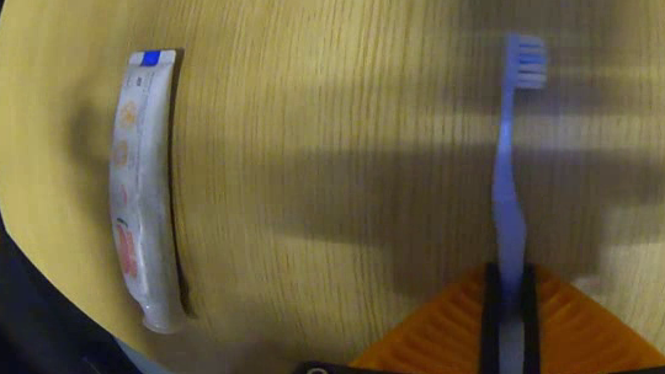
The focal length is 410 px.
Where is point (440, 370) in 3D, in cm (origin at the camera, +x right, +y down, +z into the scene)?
(2.0, 5.3, 8.7)

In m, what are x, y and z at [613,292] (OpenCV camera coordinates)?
(0.100, 0.053, 0.120)

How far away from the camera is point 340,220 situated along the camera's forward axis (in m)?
0.16

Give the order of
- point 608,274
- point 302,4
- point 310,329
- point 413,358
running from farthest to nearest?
point 310,329
point 302,4
point 608,274
point 413,358

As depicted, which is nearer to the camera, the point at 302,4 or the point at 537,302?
the point at 537,302

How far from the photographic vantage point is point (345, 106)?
0.487 feet

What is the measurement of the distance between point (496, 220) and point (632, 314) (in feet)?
0.24

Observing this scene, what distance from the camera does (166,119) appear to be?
186 millimetres

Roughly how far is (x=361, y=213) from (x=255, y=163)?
0.173ft

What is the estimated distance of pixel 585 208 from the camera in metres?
0.12

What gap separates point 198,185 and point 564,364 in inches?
6.68

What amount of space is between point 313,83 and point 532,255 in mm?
111

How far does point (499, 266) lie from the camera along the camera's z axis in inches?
5.23

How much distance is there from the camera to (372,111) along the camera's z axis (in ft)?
0.47

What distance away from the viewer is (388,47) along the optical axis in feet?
0.45

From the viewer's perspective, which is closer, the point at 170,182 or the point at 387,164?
the point at 387,164

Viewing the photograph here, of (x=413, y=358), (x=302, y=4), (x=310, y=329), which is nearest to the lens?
(x=413, y=358)

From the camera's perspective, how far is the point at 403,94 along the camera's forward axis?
138mm

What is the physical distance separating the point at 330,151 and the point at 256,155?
0.04 metres

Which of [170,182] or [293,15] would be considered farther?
[170,182]

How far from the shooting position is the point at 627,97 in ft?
0.34

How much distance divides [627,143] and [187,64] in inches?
7.77

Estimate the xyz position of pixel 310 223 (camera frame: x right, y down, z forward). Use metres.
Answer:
(-0.010, 0.017, 0.165)
